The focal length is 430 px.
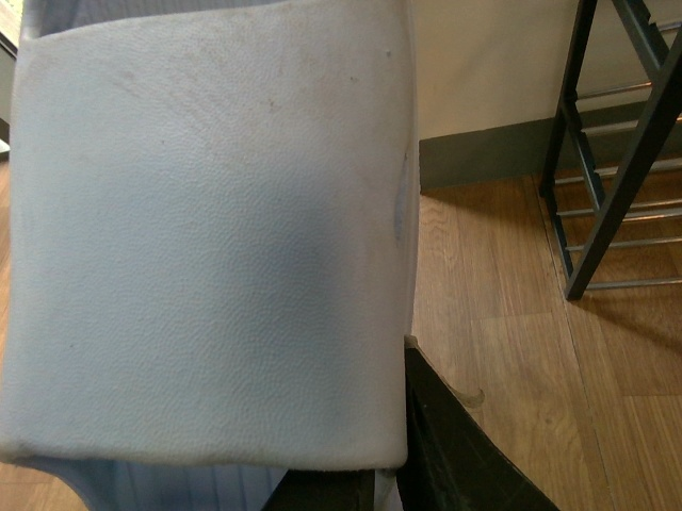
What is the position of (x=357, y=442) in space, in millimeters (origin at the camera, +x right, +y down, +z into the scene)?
(3, 27, 64)

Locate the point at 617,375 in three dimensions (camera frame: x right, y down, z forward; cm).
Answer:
(33.6, 13.8, 51.1)

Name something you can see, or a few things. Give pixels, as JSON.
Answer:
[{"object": "rack", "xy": [613, 160]}]

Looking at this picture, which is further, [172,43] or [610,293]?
[610,293]

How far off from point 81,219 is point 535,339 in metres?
0.58

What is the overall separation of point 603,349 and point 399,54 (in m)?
0.57

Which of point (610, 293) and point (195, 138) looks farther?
point (610, 293)

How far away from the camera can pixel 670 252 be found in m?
0.57

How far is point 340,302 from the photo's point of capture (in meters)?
0.07

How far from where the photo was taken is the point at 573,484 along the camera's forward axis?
0.46m

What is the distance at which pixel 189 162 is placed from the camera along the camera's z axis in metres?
0.06

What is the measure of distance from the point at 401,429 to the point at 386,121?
0.05m

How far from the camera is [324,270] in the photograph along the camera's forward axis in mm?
64

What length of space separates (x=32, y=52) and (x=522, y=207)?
679 mm

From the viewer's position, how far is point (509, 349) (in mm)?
555

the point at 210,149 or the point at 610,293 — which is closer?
the point at 210,149

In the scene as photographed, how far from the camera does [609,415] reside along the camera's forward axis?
49.1cm

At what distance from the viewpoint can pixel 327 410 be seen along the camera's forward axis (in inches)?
2.41
